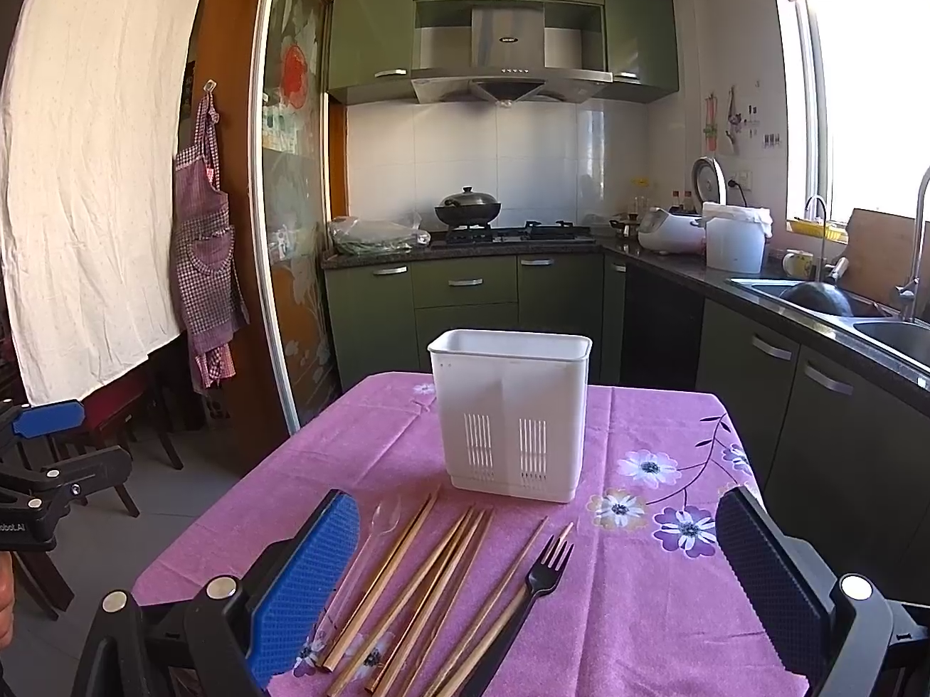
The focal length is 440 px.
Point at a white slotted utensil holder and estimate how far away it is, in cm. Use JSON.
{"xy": [510, 414], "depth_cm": 39.4}
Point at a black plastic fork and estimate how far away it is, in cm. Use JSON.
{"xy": [536, 589], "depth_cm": 31.8}
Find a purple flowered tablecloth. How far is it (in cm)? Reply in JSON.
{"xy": [642, 653], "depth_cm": 26.2}
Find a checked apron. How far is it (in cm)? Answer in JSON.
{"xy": [204, 254], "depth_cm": 107.7}
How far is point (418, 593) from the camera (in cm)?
31.7
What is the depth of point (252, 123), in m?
0.99
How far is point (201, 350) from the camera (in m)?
1.13
